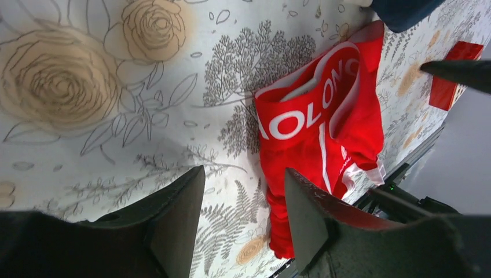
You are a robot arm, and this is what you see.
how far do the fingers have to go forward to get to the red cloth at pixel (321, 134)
About 4 centimetres.
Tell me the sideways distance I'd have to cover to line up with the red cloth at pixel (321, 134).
Right: 6 centimetres.
